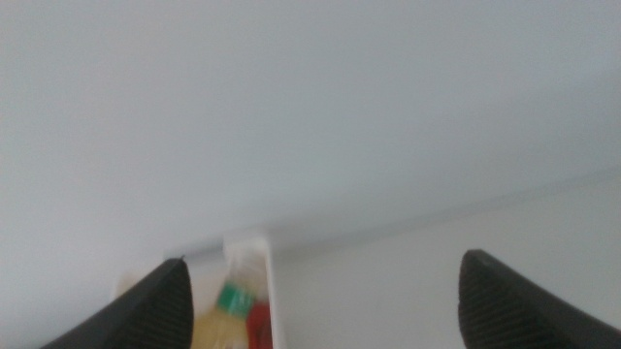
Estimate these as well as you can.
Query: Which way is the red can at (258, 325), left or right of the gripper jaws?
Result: left
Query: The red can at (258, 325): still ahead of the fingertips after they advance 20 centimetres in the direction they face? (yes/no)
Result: yes
